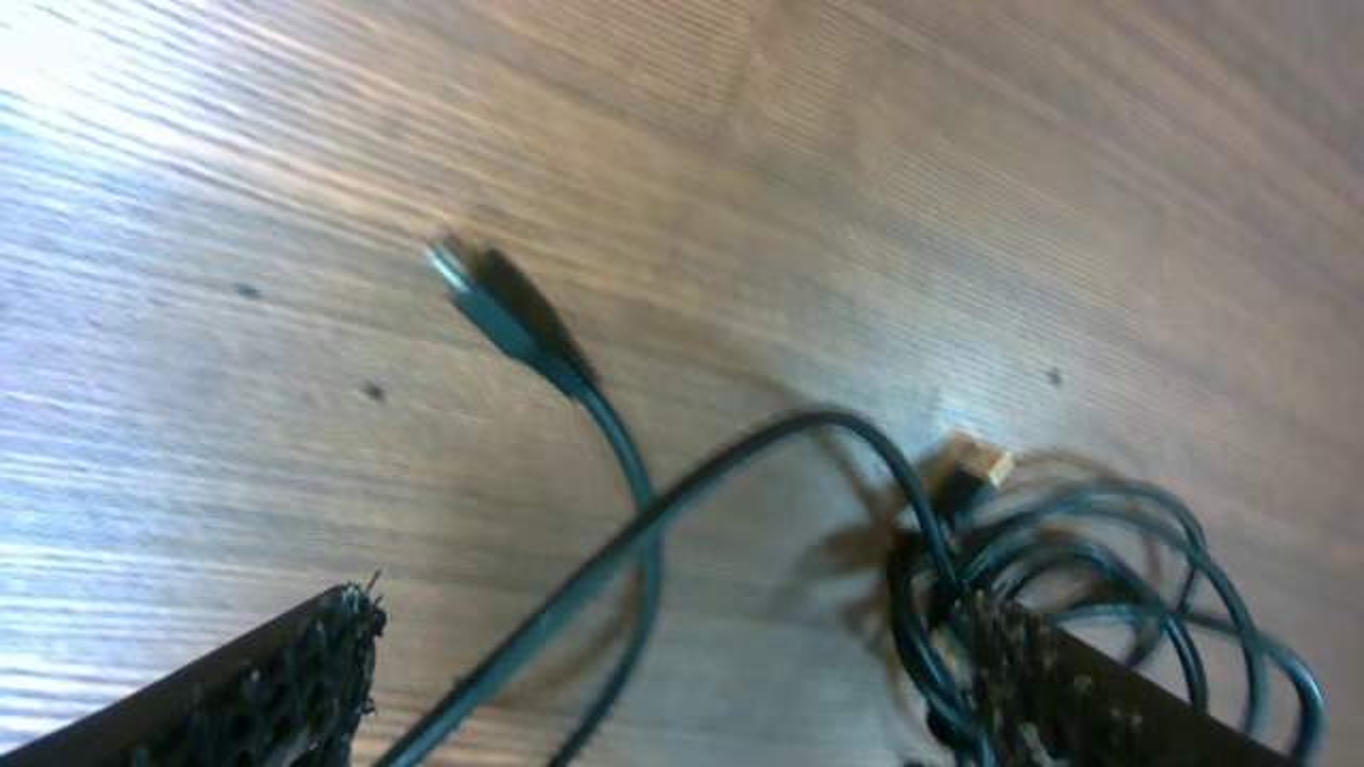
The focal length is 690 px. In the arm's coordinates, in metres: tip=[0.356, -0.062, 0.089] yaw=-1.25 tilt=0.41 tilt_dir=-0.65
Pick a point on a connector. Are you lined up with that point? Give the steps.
Connector: at (495, 295)
Where the gripper would land: (555, 426)
Gap right in the image ~ -0.014 m
Gap up in the image ~ 0.036 m
Image right, in the arm's axes = (cos(yaw), sin(yaw)) = (cos(-1.25), sin(-1.25)) = (0.315, -0.949)
Image up, in the arm's axes = (-sin(yaw), cos(yaw)) = (0.949, 0.315)
Move = gap right * image right + gap up * image up = -0.014 * (0.315, -0.949) + 0.036 * (0.949, 0.315) = (0.030, 0.025) m
Target = tip + move = (0.356, -0.062) + (0.030, 0.025) = (0.386, -0.037) m
Length of the move = sqrt(0.030**2 + 0.025**2) = 0.039 m
Lined up (within 0.02 m)? 0.039 >= 0.02, so no
